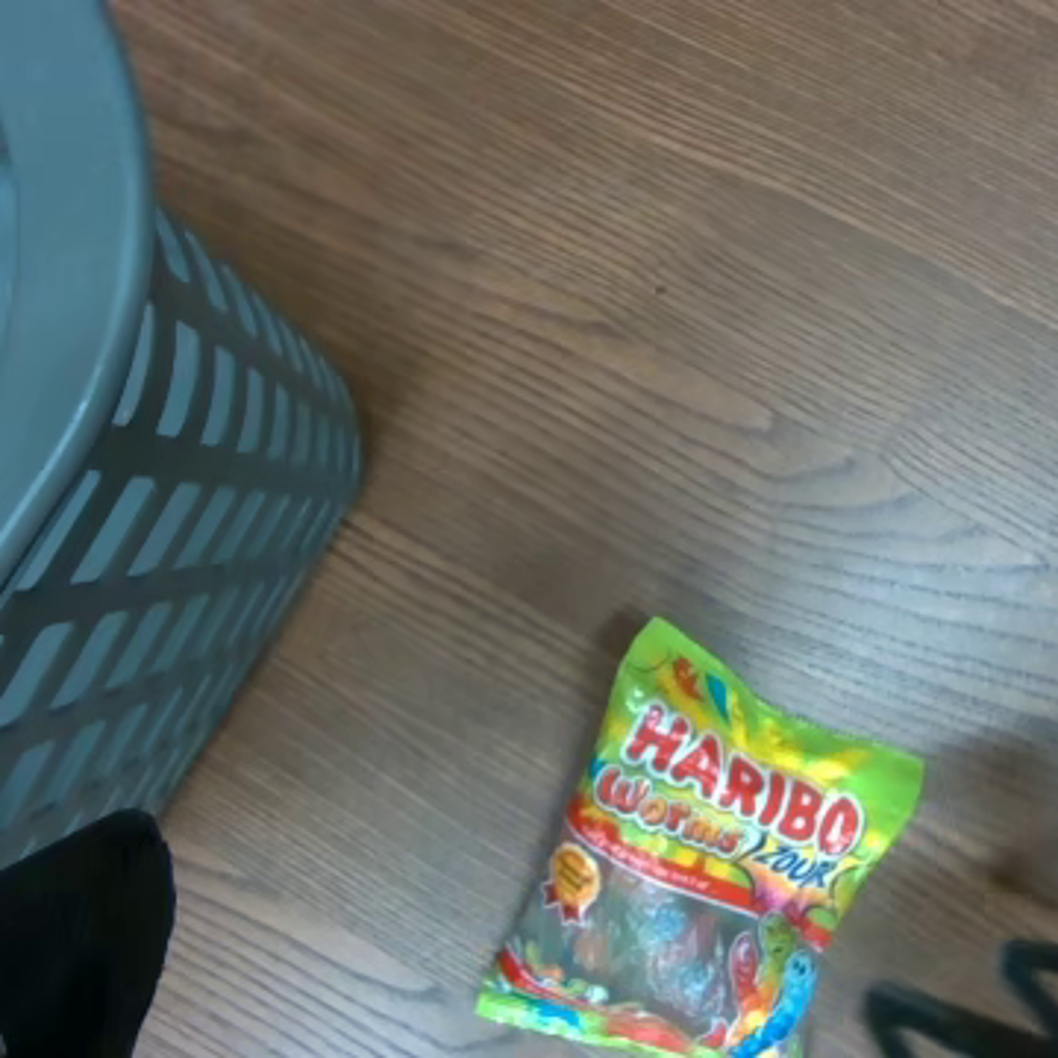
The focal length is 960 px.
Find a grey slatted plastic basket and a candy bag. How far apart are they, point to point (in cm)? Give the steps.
Grey slatted plastic basket: pixel (39, 442), depth ≈ 15.1 cm
Candy bag: pixel (736, 812), depth ≈ 37.1 cm
Gap in the image plane ≈ 17.8 cm
Depth gap = 37.1 − 15.1 = 22.0 cm
Straight-line distance = √(gap in the image plane² + depth gap²) = √(17.8² + 22.0²) = 28.3 cm
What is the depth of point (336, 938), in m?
0.410
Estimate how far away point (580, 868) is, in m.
0.368
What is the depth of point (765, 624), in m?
0.408
